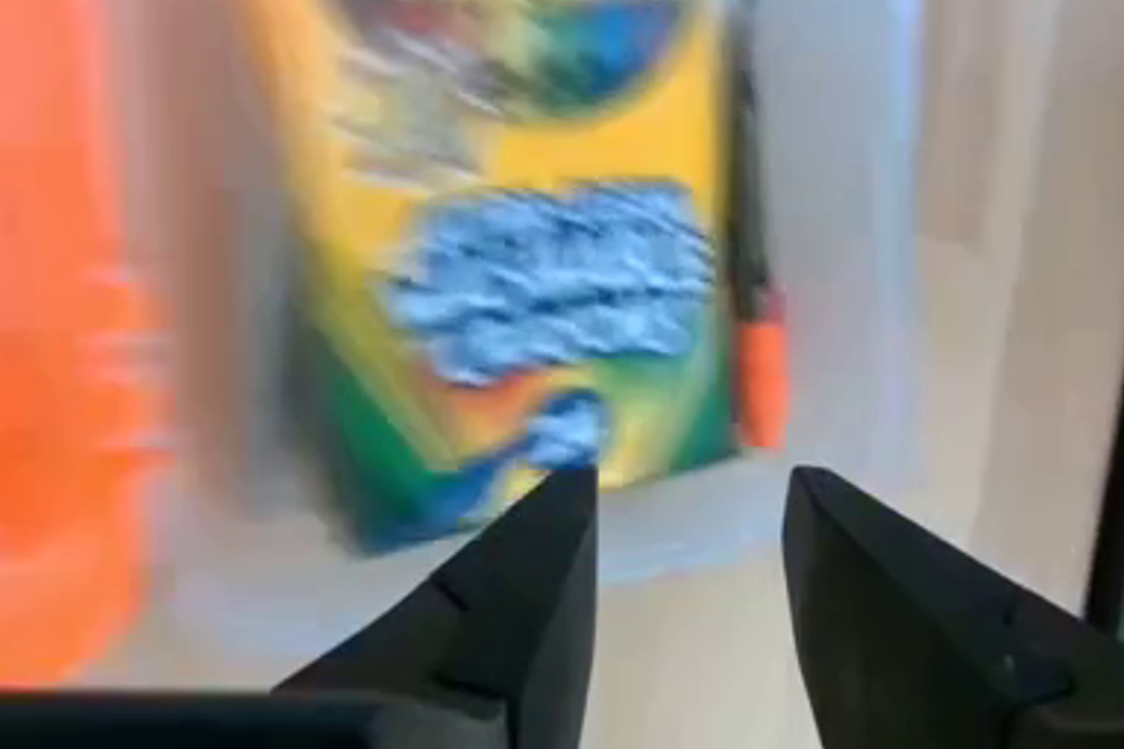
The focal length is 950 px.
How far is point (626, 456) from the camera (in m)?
0.16
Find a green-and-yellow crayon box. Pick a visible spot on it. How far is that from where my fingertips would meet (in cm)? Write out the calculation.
Where the fingertips would meet: at (695, 517), depth ≈ 11.0 cm
Green-and-yellow crayon box: at (491, 16), depth ≈ 13.7 cm
Forward = object depth - fingertip depth = 13.7 - 11.0 = 2.7 cm
Right of the fingertips ≈ -2.7 cm
Down from the fingertips ≈ -6.7 cm
Straight-line distance = √(forward² + right² + down²) = √(2.7² + (-2.7)² + (-6.7)²) = 7.7 cm
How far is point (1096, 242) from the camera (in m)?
0.25
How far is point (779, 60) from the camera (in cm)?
20.3
